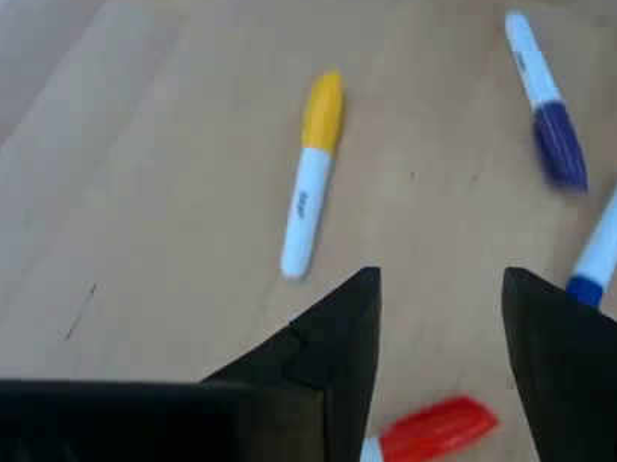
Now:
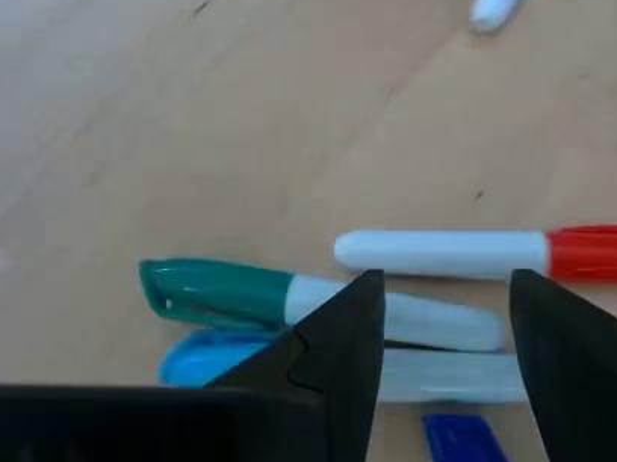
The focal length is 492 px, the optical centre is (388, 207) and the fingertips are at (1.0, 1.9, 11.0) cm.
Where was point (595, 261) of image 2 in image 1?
[415, 448]
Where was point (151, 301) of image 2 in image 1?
out of view
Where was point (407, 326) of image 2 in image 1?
out of view
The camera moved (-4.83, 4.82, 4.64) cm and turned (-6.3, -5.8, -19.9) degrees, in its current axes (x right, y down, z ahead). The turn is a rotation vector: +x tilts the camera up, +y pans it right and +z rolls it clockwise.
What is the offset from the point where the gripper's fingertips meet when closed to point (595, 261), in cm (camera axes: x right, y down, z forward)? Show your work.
Match in image 1: (415, 448)
Lens distortion: small
With the camera's turn undone = (415, 448) rotated by (6.3, 5.8, 19.9) degrees = (391, 389)
Disparity in x = 391 − 595 = -204 px
Pixels from centre = 391 − 388 = 3 px
Depth = (focal length × move right − pixels from centre × move ahead) / disparity = (492 × (-4.83) − 3 × 4.64) / (-204) = (-2376.36 − 13.92) / (-204) = -2390.28 / (-204) = 11.7 cm
Right of the camera = (x − centre x) × depth / focal length = (595 − 388) × 11.7 / 492 = 4.9 cm
Down from the camera = (y − centre y) × depth / focal length = (261 − 207) × 11.7 / 492 = 1.3 cm
From the fingertips = (right, down, depth) − fingertips = (4.9, 1.3, 11.7) − (1.0, 1.9, 11.0) = (3.9, -0.6, 0.7) cm
Would closing now pinch that exact spot? maybe
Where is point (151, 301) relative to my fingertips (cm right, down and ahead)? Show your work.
Match in image 1: out of view, so can't triangulate
Depth ≈ 11.6 cm
Right of the camera = (x − centre x) × depth / focal length = (151 − 388) × 11.6 / 492 = -5.6 cm
Down from the camera = (y − centre y) × depth / focal length = (301 − 207) × 11.6 / 492 = 2.2 cm
From the fingertips = (right, down, depth) − fingertips = (-5.6, 2.2, 11.6) − (1.0, 1.9, 11.0) = (-6.6, 0.3, 0.6) cm
Would closing now pinch that exact spot? no
